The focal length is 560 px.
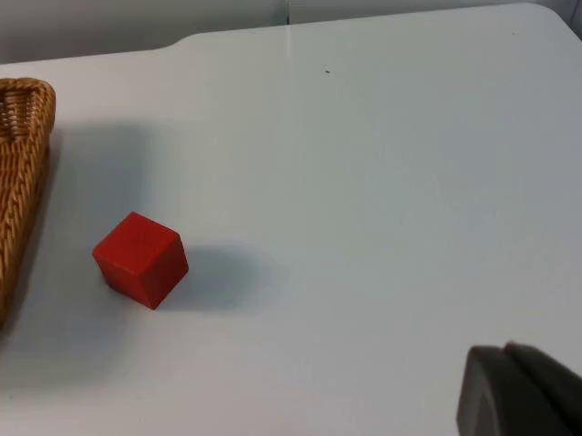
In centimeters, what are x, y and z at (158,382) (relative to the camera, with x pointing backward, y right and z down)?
(-41.7, -10.0, 12.4)

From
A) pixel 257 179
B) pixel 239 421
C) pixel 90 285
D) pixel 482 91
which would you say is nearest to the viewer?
pixel 239 421

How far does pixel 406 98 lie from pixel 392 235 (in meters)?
0.21

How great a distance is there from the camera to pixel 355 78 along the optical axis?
0.68 metres

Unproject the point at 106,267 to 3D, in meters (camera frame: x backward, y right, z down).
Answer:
(-0.444, -0.146, 0.040)

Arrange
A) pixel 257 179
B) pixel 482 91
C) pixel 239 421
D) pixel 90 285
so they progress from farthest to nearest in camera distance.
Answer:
pixel 482 91 > pixel 257 179 > pixel 90 285 > pixel 239 421

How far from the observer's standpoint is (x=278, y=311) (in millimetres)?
456

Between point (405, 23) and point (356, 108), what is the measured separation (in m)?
0.20

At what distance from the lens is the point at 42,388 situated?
417 mm

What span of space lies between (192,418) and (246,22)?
0.56 meters

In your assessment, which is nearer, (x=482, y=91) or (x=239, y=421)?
(x=239, y=421)

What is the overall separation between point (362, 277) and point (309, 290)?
0.05 m

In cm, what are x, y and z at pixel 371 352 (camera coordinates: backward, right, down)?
(-42.9, 6.2, 10.4)

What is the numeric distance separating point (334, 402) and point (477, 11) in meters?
0.59

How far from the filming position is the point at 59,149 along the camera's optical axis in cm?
60.4

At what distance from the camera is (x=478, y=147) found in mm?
584

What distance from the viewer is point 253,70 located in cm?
69.4

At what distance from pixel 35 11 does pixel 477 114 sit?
0.57 metres

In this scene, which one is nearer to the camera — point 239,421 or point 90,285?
point 239,421

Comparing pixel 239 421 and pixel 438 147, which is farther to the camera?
pixel 438 147

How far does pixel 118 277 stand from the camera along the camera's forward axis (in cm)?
44.5

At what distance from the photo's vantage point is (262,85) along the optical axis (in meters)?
0.67

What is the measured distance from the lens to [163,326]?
450 mm
